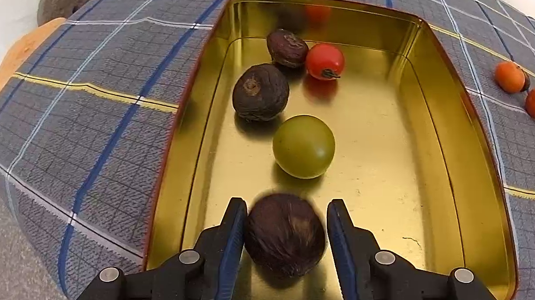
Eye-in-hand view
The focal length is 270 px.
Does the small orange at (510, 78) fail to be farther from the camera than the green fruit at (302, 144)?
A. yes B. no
B

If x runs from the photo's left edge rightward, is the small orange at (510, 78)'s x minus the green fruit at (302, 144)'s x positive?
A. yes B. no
A

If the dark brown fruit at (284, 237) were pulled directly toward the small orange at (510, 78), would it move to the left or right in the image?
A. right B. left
A

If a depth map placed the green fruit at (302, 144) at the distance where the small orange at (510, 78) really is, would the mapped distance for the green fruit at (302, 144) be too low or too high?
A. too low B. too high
B

